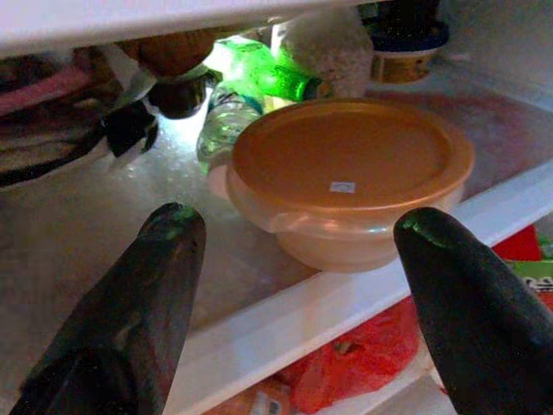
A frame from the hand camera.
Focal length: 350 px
[request] From the camera's point of view, which is nearer: pixel (438, 47) or the translucent orange lidded bowl at pixel (346, 177)?
[reply] the translucent orange lidded bowl at pixel (346, 177)
[request] Which lies at the greater depth: pixel (467, 306) or pixel (466, 97)?
[reply] I think pixel (466, 97).
[request] In this photo, does pixel (411, 282) lie less than 8 inches from the point the shot was taken from?
[reply] Yep.
